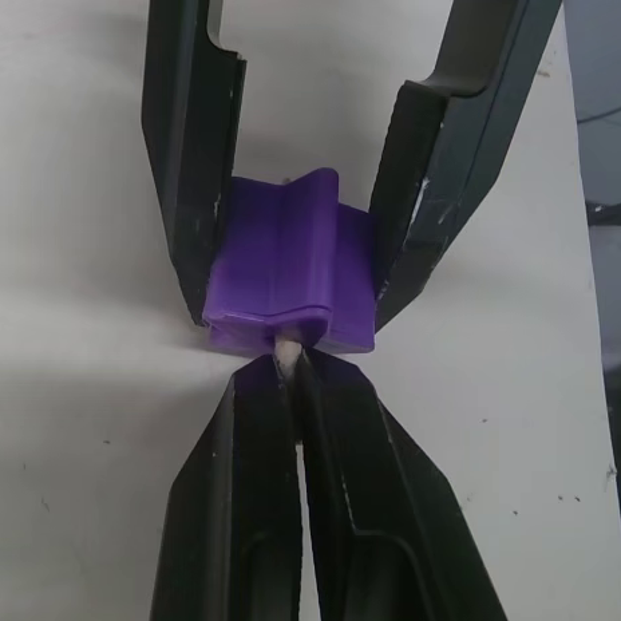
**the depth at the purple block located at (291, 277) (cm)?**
8.9 cm

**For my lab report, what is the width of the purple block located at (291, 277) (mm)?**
29 mm

